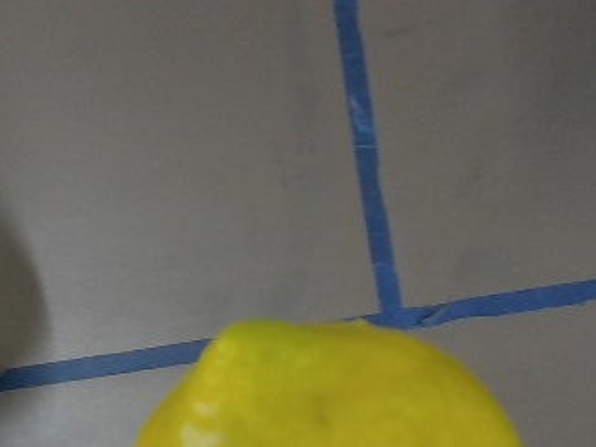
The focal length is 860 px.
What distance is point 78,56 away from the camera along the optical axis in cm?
35.3

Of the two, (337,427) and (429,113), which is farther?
(429,113)

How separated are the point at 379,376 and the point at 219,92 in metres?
0.25

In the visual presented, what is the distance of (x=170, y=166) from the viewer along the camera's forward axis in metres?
0.36

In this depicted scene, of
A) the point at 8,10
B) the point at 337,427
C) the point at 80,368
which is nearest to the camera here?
the point at 337,427

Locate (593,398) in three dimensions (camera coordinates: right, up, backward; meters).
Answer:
(0.132, -0.078, -0.380)

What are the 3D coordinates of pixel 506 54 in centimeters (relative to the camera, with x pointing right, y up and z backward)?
(8.4, 6.8, -35.6)

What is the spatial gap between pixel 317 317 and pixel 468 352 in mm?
68

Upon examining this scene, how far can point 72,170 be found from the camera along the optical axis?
0.36 metres

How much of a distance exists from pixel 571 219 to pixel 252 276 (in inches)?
5.41

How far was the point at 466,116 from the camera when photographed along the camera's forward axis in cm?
36.0

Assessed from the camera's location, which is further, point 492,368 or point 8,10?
point 492,368

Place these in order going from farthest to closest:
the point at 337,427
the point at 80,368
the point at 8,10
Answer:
1. the point at 80,368
2. the point at 8,10
3. the point at 337,427

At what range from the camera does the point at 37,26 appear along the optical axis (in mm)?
351

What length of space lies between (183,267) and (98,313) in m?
0.04

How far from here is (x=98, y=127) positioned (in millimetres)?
358

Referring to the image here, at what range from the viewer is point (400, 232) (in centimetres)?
36.7

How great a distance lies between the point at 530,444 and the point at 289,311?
0.13 meters

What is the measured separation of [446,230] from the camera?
1.204ft

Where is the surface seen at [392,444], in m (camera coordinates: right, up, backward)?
(0.013, -0.031, -0.118)

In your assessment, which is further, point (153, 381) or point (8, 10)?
point (153, 381)

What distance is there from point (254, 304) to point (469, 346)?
97 millimetres

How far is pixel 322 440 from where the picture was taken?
0.12 metres
